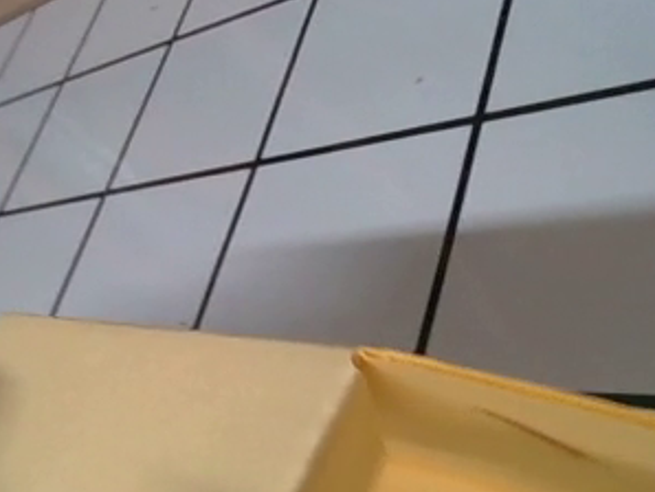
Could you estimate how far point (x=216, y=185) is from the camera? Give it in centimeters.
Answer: ~37.1 cm
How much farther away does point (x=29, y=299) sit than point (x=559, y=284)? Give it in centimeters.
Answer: ~16.0 cm
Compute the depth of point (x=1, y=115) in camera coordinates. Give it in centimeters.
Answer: ~56.2 cm
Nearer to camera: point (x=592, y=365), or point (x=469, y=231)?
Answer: point (x=592, y=365)
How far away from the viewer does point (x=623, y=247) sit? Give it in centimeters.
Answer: ~24.7 cm
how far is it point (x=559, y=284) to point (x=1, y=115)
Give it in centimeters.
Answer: ~43.0 cm
